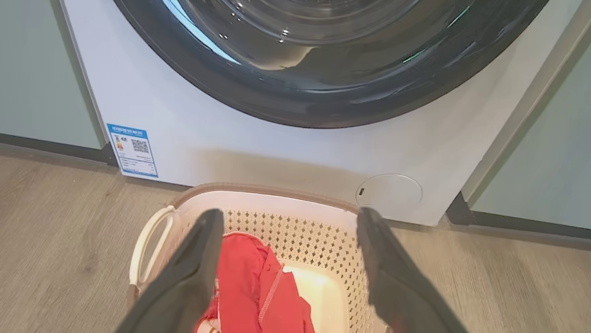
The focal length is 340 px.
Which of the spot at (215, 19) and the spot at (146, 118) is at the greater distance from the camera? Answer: The spot at (146, 118), it's more distant.
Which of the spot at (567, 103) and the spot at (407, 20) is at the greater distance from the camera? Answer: The spot at (567, 103), it's more distant.
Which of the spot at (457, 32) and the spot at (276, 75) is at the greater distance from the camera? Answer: The spot at (276, 75), it's more distant.
